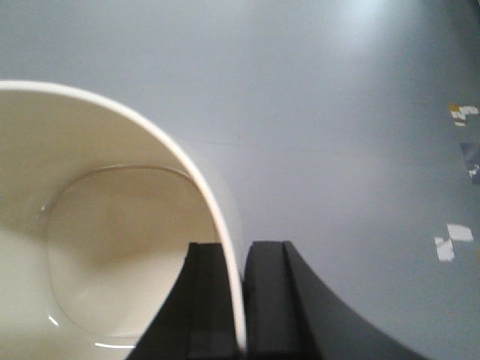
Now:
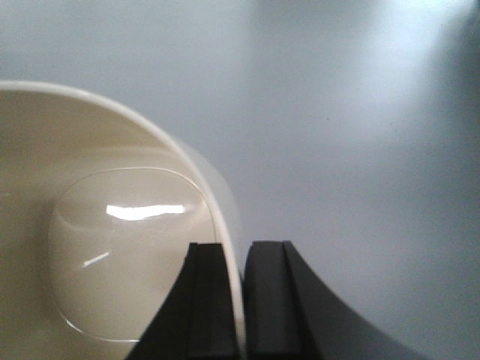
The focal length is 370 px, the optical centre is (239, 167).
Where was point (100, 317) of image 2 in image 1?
[120, 264]
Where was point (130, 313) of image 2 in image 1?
[147, 260]
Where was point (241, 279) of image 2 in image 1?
on the gripper
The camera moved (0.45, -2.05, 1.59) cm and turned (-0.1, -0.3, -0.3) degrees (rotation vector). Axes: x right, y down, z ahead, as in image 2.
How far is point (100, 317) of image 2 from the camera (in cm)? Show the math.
In image 1: (120, 264)
Lens distortion: small
With the camera's turn undone = (120, 264) rotated by (0.1, 0.3, 0.3) degrees = (122, 263)
Shift in y = 263 - 317 = -54 px
Pixels from centre = 263 - 167 = 96 px
Depth = (focal length × move down - pixels from centre × move ahead) / shift = (370 × (-2.05) - 96 × 1.59) / (-54) = (-758.5 - 152.64) / (-54) = -911.14 / (-54) = 16.9 cm
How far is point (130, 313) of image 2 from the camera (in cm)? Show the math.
In image 1: (147, 260)
Lens distortion: small
With the camera's turn undone = (147, 260) rotated by (0.1, 0.3, 0.3) degrees = (149, 259)
Shift in y = 259 - 313 = -54 px
Pixels from centre = 259 - 167 = 92 px
Depth = (focal length × move down - pixels from centre × move ahead) / shift = (370 × (-2.05) - 92 × 1.59) / (-54) = (-758.5 - 146.28) / (-54) = -904.78 / (-54) = 16.8 cm
